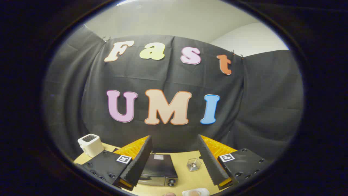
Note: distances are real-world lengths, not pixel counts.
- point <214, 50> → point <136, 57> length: 90.2 cm
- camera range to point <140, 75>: 68.0 cm
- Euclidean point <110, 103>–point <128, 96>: 20.0 cm
